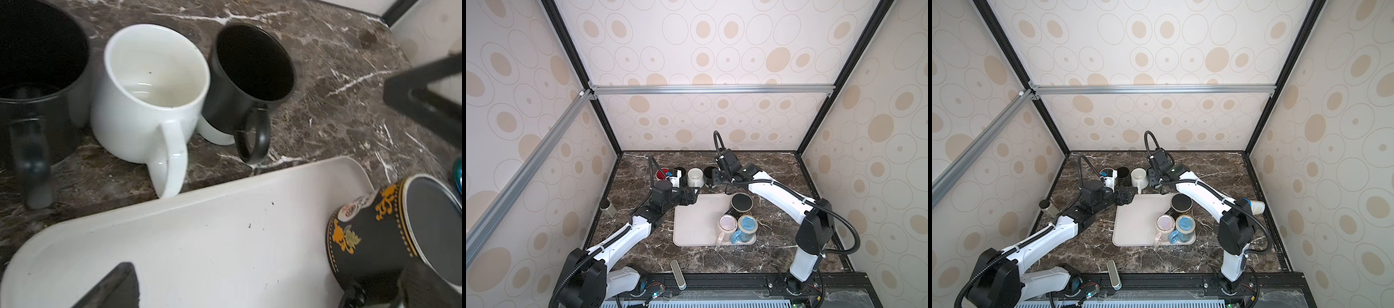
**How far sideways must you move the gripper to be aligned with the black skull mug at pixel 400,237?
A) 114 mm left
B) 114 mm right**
B) 114 mm right

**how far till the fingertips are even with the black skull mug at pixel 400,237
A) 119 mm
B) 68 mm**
A) 119 mm

